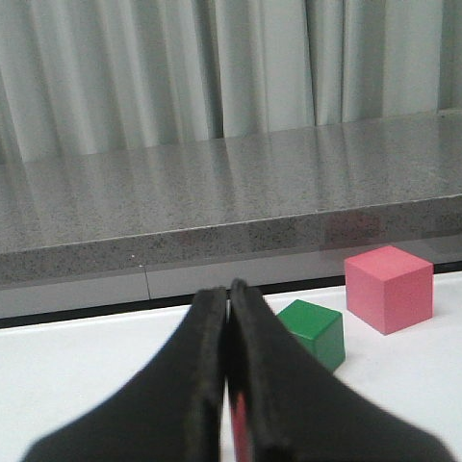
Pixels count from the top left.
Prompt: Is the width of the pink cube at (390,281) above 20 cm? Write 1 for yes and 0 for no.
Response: 0

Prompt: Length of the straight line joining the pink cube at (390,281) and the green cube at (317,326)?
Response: 9.3 cm.

